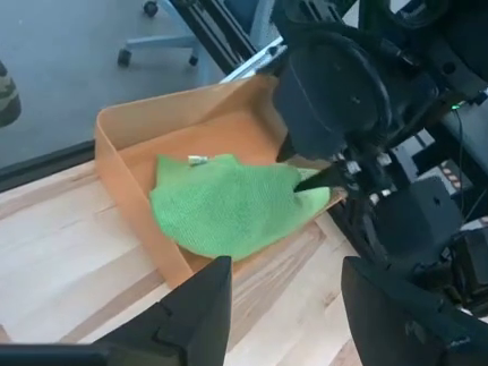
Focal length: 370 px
> On a centred gripper, which side is a bumper pad against the orange tray near x=134, y=129 least needed, left or right?
Right.
> Would the orange tray near x=134, y=129 appear on the right or left if this photo were shown unmirrored?
Left.
